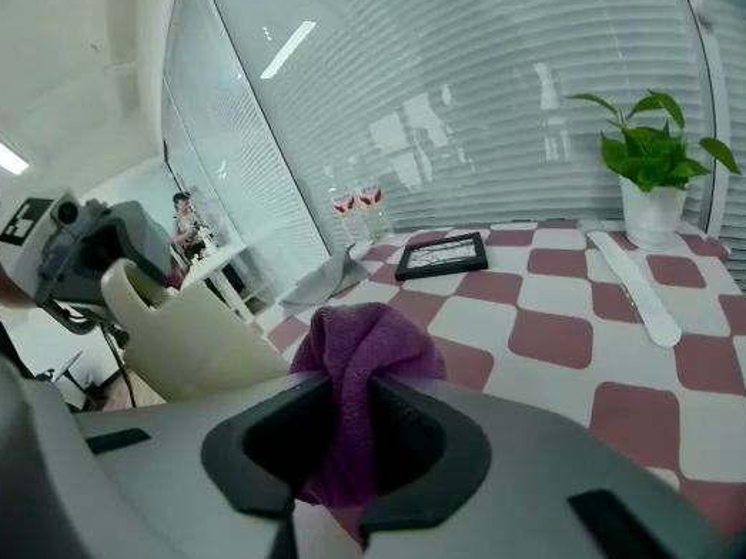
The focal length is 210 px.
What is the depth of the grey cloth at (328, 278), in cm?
47.1
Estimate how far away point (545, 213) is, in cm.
34.0
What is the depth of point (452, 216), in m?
0.487
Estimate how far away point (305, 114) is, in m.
0.586
